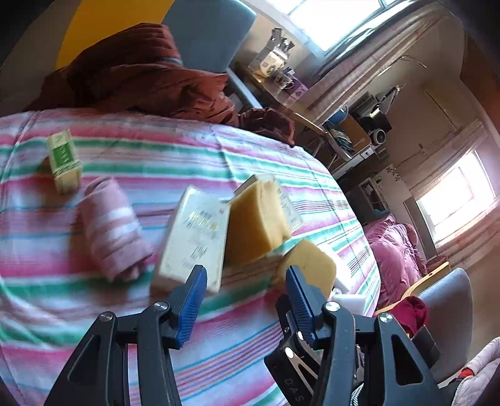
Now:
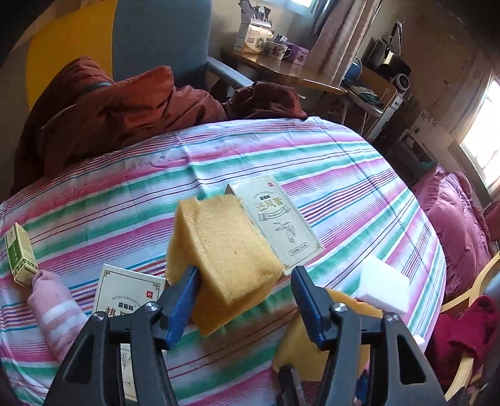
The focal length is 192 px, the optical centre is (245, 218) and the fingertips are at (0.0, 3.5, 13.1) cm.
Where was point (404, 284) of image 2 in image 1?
[348, 271]
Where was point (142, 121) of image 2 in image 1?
[200, 107]
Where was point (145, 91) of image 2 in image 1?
[212, 86]
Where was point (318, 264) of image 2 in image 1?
[293, 239]
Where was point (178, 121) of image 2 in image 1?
[214, 116]
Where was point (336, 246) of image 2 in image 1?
[303, 233]
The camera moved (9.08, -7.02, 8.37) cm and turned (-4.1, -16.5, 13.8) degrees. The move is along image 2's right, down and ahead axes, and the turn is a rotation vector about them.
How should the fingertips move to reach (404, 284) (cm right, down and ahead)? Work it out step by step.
In image 1: (348, 271)
Lens distortion: too large to triangulate
Depth: about 19.0 cm
Right of the camera: about 22.6 cm
Down from the camera: about 9.4 cm
Offset = (right, down, depth) - fingertips = (22.6, 9.4, 19.0) - (0.0, 3.5, 13.1) = (22.6, 5.9, 5.9) cm
Between the fingers? no
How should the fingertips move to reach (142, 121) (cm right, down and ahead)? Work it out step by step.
In image 1: (200, 107)
Lens distortion: too large to triangulate
Depth: about 19.4 cm
Right of the camera: about -12.9 cm
Down from the camera: about -12.1 cm
Offset = (right, down, depth) - fingertips = (-12.9, -12.1, 19.4) - (0.0, 3.5, 13.1) = (-12.9, -15.6, 6.3) cm
Between the fingers? no
